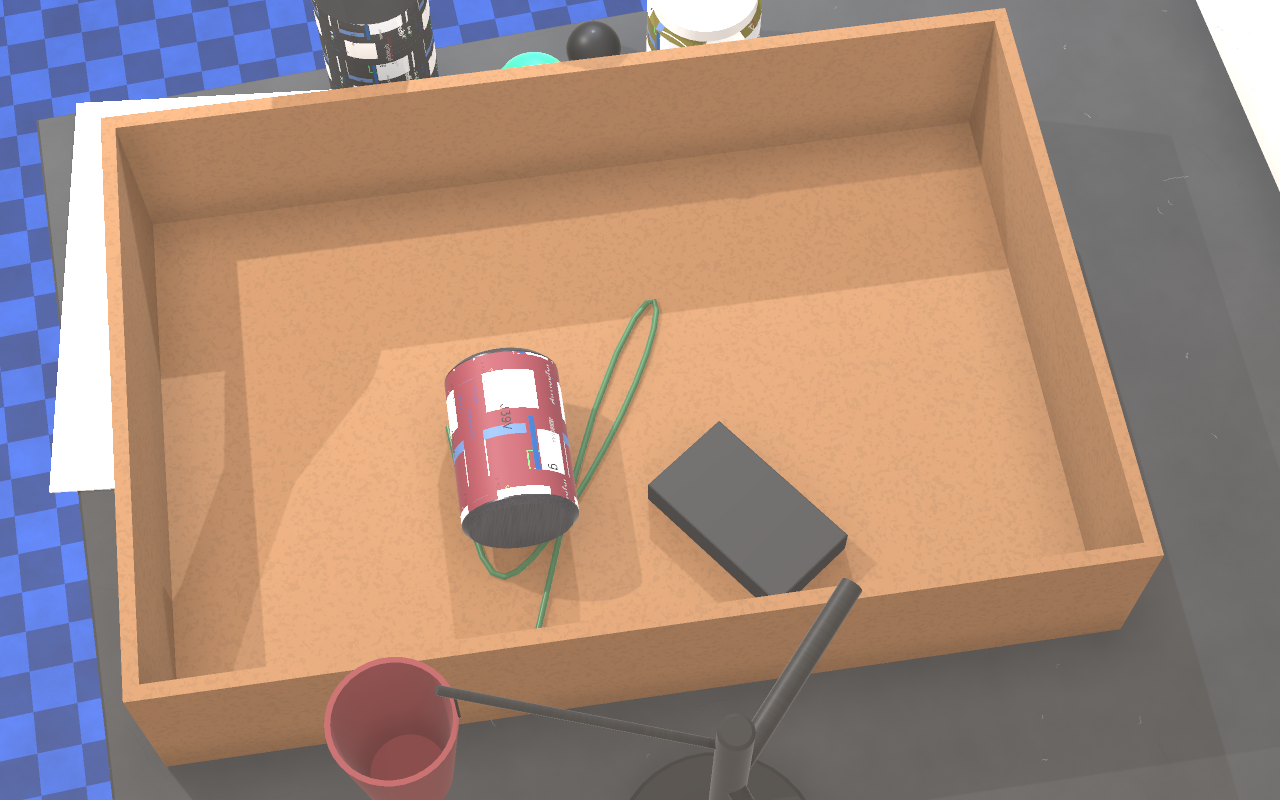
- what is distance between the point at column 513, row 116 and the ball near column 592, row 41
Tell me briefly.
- My estimate is 0.12 metres.
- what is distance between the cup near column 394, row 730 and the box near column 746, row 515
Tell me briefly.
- My estimate is 0.31 metres.
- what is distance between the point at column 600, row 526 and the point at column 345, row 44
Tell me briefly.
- My estimate is 0.36 metres.
